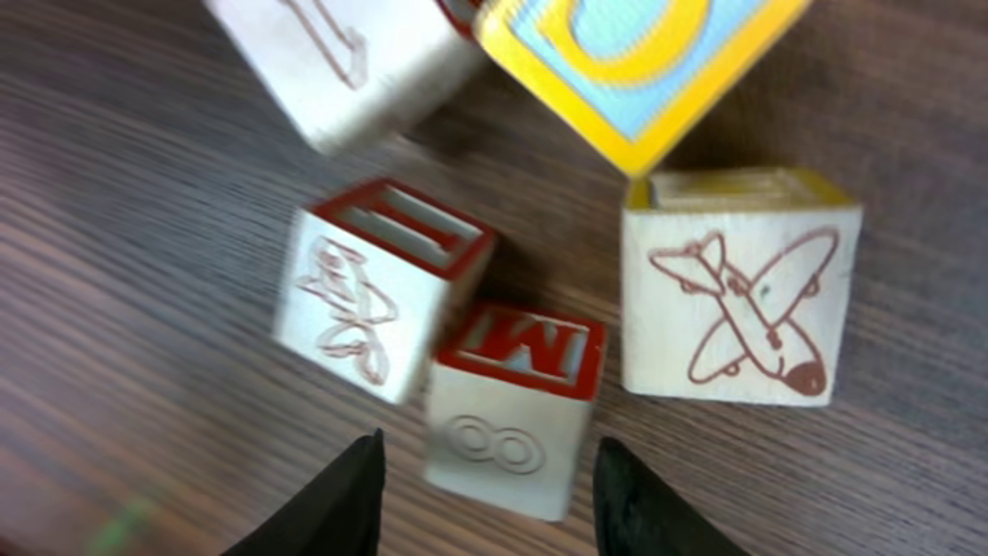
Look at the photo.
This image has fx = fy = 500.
right or left: where does the red-and-white cube at 516,368 have to go to get to the white cube at 738,237? right
Is the red-and-white cube at 516,368 narrow enough to fit between gripper fingers opened all the way to 58 mm? yep
As the frame is displayed, does the red-and-white cube at 516,368 sit down or up from the white cube at 738,237? down
